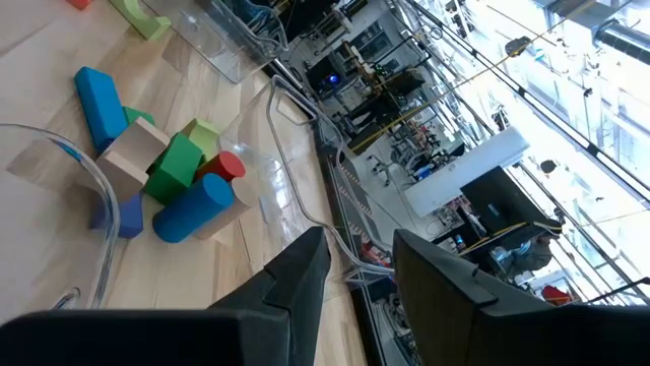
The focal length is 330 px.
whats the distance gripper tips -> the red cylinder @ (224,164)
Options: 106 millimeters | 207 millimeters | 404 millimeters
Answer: 207 millimeters
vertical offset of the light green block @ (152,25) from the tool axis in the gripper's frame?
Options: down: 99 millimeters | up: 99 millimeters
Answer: up: 99 millimeters
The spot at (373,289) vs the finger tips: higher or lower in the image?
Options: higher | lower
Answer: lower
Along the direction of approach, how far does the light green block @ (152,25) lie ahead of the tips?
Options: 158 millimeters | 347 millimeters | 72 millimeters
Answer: 347 millimeters
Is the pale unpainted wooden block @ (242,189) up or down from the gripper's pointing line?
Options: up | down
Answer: down
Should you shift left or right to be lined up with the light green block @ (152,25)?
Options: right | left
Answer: left
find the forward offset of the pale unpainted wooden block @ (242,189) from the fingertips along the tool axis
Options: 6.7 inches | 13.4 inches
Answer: 6.7 inches
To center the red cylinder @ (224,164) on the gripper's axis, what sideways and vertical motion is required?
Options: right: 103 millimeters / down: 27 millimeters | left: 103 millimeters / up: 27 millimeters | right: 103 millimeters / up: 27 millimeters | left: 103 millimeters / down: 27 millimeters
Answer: left: 103 millimeters / down: 27 millimeters
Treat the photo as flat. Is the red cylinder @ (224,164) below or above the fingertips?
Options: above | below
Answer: above
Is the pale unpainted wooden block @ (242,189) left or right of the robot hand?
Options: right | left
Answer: left
